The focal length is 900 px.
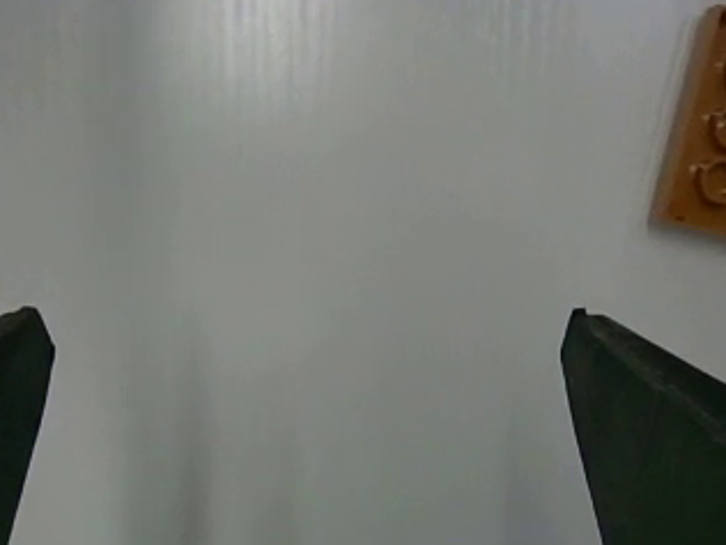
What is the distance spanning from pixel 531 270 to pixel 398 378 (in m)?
0.051

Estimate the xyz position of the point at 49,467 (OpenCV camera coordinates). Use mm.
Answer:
(-96, 59, 274)

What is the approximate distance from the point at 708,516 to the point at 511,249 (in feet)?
0.575

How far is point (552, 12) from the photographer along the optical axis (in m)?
0.260

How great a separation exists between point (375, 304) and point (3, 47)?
13.3 cm

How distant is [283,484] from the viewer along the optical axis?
277 millimetres

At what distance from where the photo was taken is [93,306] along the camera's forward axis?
0.268 metres

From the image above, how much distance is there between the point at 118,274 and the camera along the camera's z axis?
267 mm

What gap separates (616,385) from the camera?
12.7 centimetres

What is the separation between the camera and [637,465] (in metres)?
0.119

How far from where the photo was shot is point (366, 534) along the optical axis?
27.9cm

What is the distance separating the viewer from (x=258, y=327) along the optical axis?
0.270 m

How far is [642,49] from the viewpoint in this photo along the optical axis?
0.262 m

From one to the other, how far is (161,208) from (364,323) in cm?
6.9

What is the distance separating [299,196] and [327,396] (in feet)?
0.199

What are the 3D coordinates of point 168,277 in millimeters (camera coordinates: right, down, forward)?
(-58, 1, 268)

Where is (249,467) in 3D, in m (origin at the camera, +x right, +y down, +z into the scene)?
(-0.035, 0.059, 0.276)

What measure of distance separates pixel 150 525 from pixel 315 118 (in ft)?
0.438
